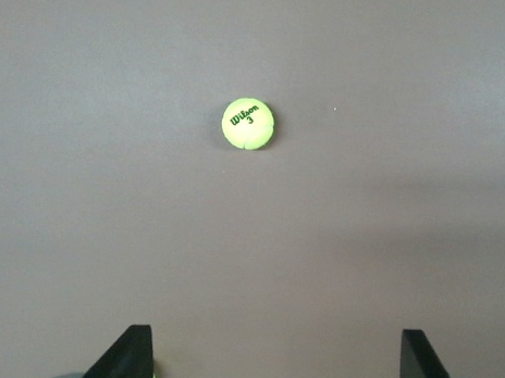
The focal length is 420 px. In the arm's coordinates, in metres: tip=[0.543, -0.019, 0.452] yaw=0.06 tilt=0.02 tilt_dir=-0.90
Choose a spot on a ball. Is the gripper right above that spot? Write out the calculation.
Ball: pixel (248, 118)
Spot straight below the gripper: (294, 205)
Error right in the picture ≈ -0.055 m
Error up in the picture ≈ 0.122 m
Picture right, in the arm's axes = (cos(yaw), sin(yaw)) = (cos(0.06), sin(0.06)) = (0.998, 0.060)
Picture up, in the arm's axes = (-sin(yaw), cos(yaw)) = (-0.060, 0.998)
Move = error right · picture right + error up · picture up = -0.055 · (0.998, 0.060) + 0.122 · (-0.060, 0.998) = (-0.062, 0.118) m
New position = tip + move = (0.543, -0.019) + (-0.062, 0.118) = (0.481, 0.099) m
Distance to move = √((-0.062)² + 0.118²) = 0.133 m
Lined up (within 0.02 m)? 0.133 ≥ 0.02, so no
